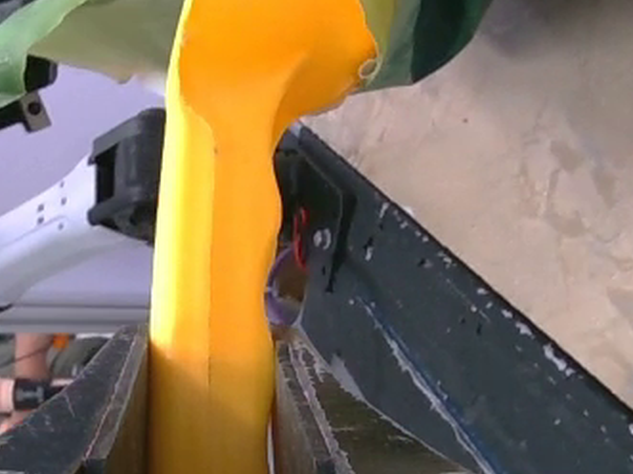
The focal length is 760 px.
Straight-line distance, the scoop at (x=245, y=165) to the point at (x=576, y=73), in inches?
roughly 7.5 inches
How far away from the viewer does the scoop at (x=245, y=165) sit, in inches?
roughly 5.6 inches
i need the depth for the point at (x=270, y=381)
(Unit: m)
roughly 0.124 metres
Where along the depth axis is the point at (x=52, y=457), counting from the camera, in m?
roughly 0.079 metres
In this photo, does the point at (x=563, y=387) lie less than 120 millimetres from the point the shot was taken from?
nope
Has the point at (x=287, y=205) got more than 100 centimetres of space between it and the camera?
nope
